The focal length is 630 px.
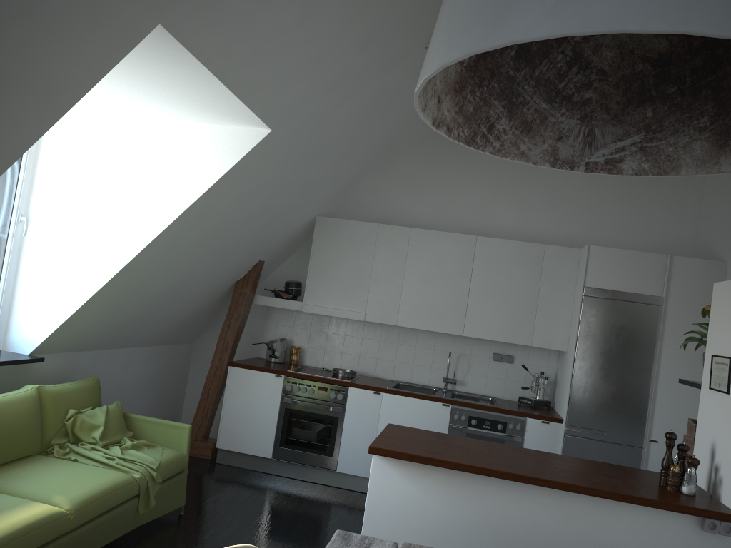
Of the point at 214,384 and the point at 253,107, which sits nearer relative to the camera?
the point at 253,107

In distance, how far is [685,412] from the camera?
501 cm

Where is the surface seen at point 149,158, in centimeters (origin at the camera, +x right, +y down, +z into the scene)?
(-139, -74, 407)

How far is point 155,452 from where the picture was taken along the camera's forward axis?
410cm

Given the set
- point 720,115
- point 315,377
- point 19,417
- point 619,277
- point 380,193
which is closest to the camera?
point 720,115

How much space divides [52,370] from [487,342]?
12.2ft

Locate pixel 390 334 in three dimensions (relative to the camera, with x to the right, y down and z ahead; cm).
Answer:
(25, 59, 620)

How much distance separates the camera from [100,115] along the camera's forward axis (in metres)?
4.16

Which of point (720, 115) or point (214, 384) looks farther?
point (214, 384)

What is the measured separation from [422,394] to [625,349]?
66.4 inches

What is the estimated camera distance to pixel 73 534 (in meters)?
3.07

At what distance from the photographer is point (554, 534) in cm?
296

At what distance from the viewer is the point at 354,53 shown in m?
3.88

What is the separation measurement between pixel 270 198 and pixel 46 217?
1531 millimetres

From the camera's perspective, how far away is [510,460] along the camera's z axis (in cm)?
324

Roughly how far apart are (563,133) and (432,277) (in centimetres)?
433

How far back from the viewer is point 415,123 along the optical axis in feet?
18.9

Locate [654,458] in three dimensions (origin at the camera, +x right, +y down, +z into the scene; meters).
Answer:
(2.29, 1.46, 5.02)

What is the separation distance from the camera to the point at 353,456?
543 centimetres

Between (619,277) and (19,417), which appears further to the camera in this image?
(619,277)

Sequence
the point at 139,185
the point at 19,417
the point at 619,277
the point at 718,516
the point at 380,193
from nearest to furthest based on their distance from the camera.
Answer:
the point at 718,516 → the point at 19,417 → the point at 139,185 → the point at 619,277 → the point at 380,193

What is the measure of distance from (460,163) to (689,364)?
8.91 ft

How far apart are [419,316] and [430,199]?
4.09 ft
